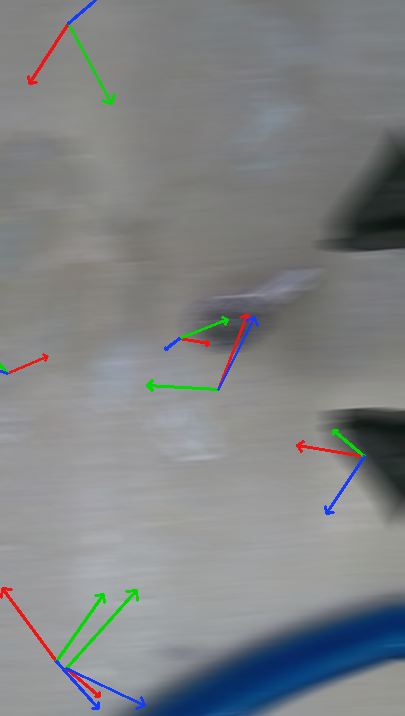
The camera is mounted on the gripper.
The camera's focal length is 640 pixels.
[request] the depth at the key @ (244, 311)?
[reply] 16.8 cm
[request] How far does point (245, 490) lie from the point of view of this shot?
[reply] 17.3 cm
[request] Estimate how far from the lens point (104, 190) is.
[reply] 15.8 cm
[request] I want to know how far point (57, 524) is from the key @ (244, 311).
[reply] 7.2 cm
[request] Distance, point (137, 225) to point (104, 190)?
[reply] 1.2 cm
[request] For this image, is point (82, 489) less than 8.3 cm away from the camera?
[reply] no
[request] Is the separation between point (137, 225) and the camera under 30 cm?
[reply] yes
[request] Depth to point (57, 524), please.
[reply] 16.3 cm
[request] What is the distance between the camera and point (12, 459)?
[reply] 16.0 cm
